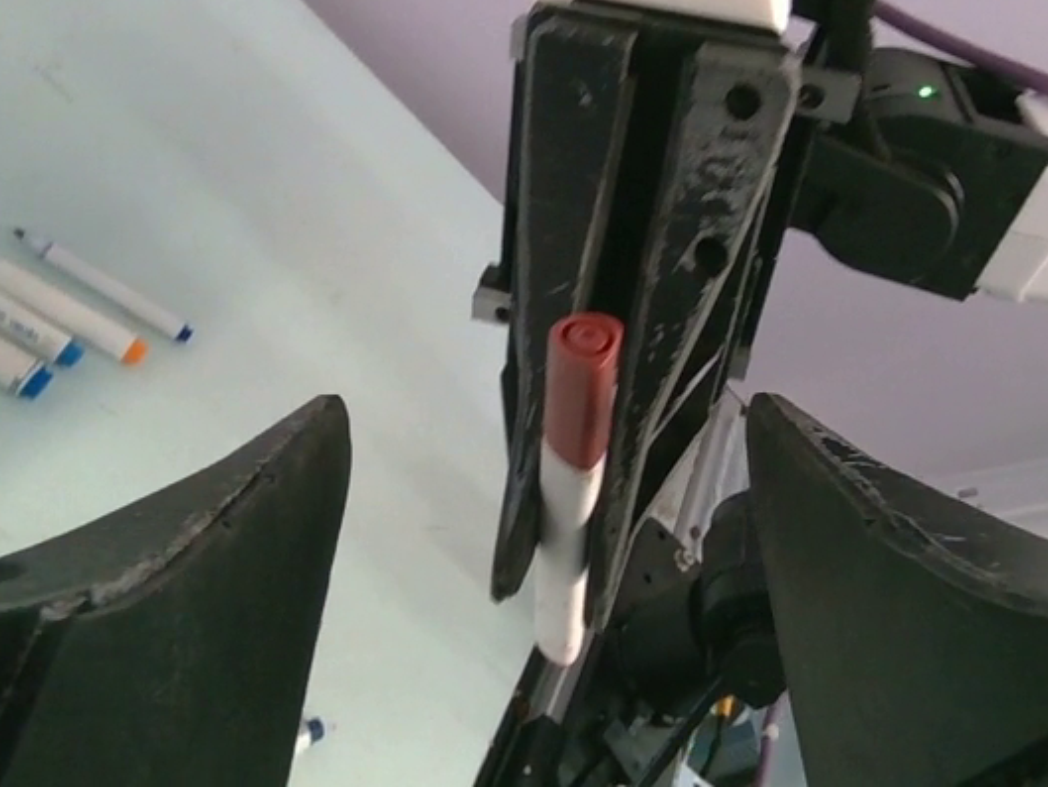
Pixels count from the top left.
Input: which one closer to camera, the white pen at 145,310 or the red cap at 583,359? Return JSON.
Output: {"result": "red cap"}
